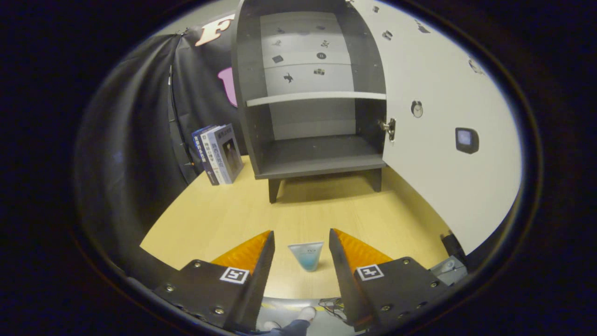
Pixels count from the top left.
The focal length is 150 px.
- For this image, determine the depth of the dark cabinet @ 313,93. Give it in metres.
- 0.115 metres.
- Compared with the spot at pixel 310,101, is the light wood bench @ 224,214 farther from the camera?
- No.
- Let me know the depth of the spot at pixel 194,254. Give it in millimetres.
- 112 millimetres.
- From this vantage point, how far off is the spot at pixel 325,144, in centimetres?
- 20.3 centimetres.
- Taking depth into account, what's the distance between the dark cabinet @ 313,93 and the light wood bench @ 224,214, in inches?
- 7.3 inches.
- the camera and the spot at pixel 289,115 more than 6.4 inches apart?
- Yes.
